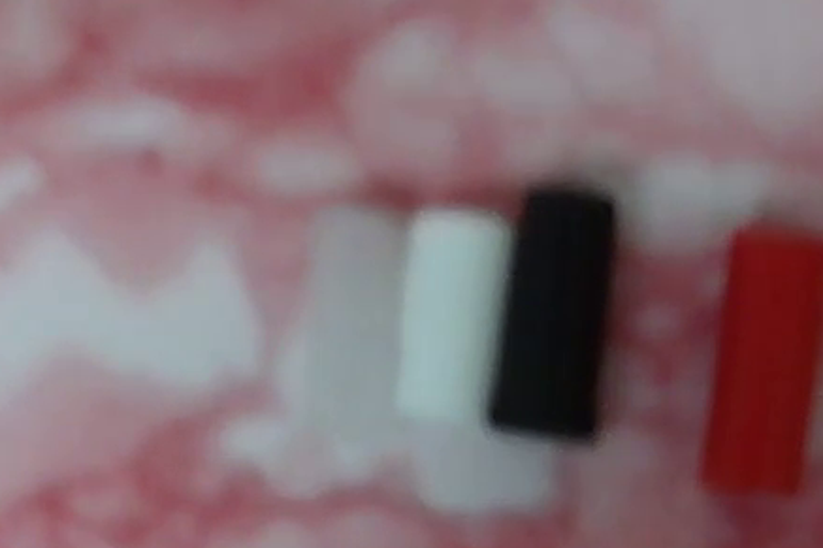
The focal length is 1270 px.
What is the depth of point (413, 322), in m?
0.191
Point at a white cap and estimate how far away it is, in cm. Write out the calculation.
Position in the image: (451, 317)
Edges: (438, 422), (462, 207)
Size in the image = √((462 − 438)² + (422 − 207)²) = 216 px
Actual size ≈ 3.2 cm
Distance = focal length × actual size ÷ size in the image = 1270 × 3.2 ÷ 216 = 18.8 cm
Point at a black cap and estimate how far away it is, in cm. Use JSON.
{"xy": [552, 309], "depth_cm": 18.2}
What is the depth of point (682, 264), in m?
0.189
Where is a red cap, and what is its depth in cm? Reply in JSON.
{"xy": [767, 360], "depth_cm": 17.2}
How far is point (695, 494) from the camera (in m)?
0.185
